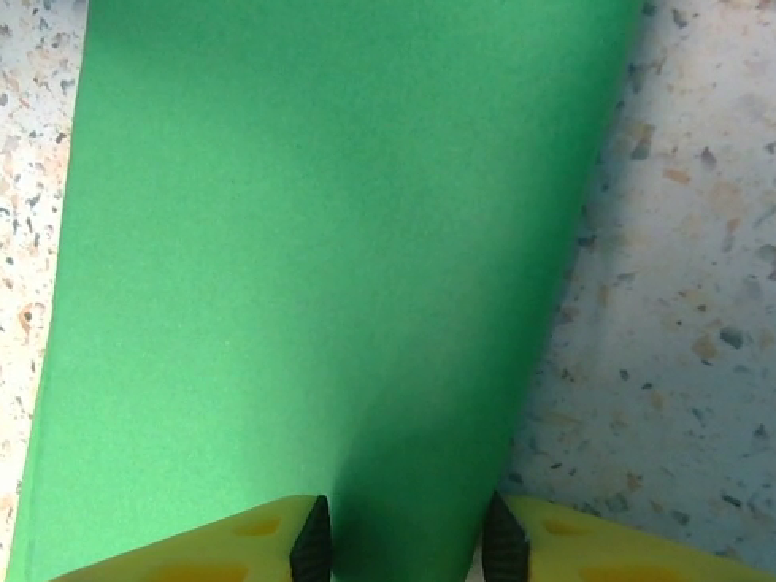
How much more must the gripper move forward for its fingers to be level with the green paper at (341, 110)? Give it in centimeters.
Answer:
Roughly 2.8 cm ahead of the tips.
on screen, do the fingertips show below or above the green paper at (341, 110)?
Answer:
In the photo, the fingertips are below the green paper at (341, 110).
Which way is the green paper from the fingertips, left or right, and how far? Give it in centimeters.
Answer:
1.0 cm left, more or less.
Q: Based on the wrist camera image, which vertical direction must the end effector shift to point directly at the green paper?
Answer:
Move the hand up.
